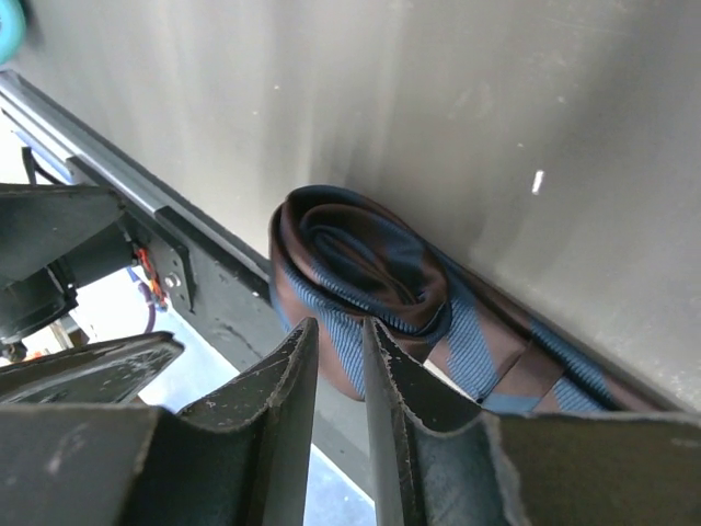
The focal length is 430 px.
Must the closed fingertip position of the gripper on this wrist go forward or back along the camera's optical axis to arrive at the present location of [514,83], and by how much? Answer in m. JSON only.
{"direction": "back", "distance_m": 0.026}

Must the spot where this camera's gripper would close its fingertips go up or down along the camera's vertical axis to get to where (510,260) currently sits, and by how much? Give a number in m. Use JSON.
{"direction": "up", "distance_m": 0.022}

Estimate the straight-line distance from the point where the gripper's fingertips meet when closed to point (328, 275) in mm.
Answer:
18

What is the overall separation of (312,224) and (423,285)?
4.8 centimetres

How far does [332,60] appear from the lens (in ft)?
0.532

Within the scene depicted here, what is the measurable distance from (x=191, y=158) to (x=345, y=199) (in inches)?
5.71

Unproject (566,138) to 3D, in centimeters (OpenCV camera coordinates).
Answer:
(6.1, -3.6, 12.0)

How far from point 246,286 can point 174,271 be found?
0.315 feet

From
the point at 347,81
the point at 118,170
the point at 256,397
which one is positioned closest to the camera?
the point at 256,397

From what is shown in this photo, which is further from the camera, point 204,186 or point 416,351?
point 204,186

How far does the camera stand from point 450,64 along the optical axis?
0.435 feet

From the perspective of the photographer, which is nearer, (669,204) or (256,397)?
(256,397)

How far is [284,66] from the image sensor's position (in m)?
0.180

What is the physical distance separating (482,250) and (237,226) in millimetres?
168

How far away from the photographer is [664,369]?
0.132m

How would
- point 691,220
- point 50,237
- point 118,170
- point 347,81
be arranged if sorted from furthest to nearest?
point 118,170, point 50,237, point 347,81, point 691,220

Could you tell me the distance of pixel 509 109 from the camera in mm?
127

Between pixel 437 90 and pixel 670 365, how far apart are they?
0.370ft

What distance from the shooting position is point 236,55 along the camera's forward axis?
197 millimetres

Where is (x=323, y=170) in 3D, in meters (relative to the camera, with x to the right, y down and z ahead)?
(-0.012, -0.043, 0.194)

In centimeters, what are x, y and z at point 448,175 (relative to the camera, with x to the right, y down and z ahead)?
(3.5, -3.2, 15.2)

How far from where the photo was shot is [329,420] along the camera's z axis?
0.993ft

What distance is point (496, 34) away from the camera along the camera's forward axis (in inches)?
4.72

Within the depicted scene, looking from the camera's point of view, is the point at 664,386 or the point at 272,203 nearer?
the point at 664,386

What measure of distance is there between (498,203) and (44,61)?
1.343 feet

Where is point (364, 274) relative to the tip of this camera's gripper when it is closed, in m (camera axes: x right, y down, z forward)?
(0.009, -0.017, 0.010)

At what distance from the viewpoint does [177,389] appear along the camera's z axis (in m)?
0.574
